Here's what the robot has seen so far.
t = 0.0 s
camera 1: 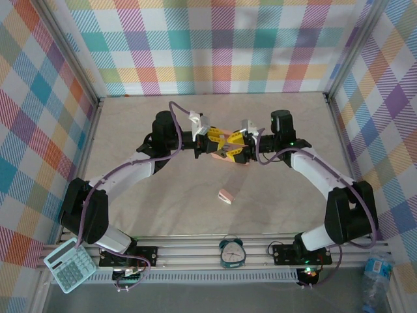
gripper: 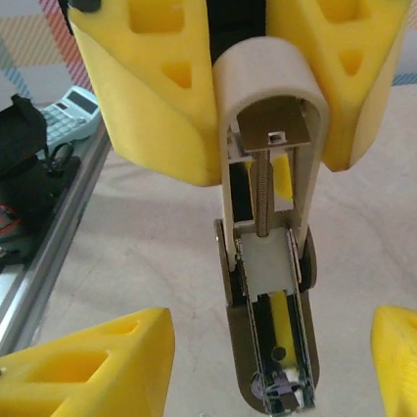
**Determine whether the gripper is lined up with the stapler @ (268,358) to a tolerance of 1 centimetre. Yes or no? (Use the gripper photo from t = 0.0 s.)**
no

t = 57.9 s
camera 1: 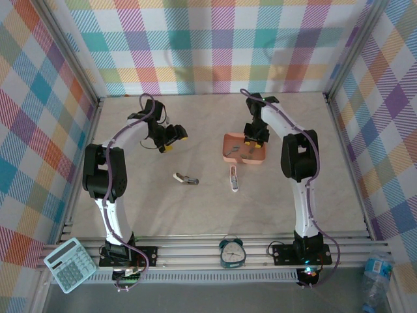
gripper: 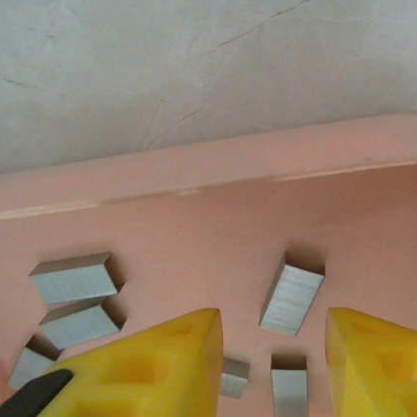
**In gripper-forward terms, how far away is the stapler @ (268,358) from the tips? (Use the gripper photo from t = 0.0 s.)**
approx. 0.9 centimetres

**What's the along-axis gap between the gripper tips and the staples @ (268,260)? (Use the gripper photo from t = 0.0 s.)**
approx. 1.7 centimetres

